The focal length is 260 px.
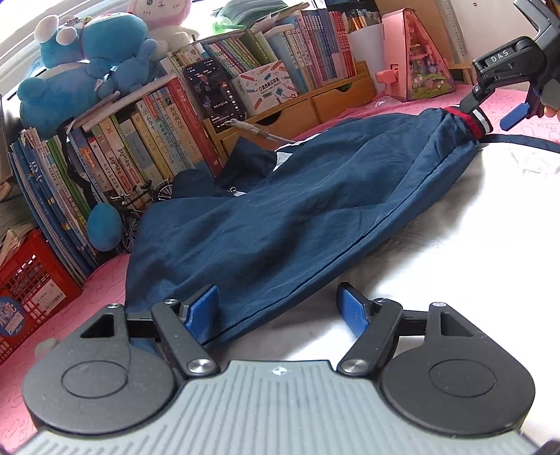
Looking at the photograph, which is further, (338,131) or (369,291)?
(338,131)

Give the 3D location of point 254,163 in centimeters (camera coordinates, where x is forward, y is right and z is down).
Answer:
(39.0, -3.8, -9.5)

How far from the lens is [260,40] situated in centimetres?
50.1

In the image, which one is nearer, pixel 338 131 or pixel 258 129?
pixel 338 131

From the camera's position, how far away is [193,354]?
6.4cm

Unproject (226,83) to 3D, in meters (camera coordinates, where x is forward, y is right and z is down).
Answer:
(0.477, -0.108, -0.297)

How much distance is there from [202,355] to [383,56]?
75.0cm

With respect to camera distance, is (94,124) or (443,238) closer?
(443,238)

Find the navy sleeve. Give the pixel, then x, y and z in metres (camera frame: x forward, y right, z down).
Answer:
(368, 196), at (0.203, 0.072, -0.024)

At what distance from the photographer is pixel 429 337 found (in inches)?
2.65

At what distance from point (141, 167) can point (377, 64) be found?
0.64 m

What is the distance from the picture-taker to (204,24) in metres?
0.48

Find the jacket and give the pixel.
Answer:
(280,224)

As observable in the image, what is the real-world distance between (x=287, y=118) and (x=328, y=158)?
23.8 cm

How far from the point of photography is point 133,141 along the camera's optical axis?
1.381ft

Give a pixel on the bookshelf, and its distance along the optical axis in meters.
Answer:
(158, 140), 0.432 meters

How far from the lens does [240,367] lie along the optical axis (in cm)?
5.9

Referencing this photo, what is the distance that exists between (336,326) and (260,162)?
303 mm

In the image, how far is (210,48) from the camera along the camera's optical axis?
1.504 feet

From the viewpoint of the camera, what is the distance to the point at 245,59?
1.670 ft
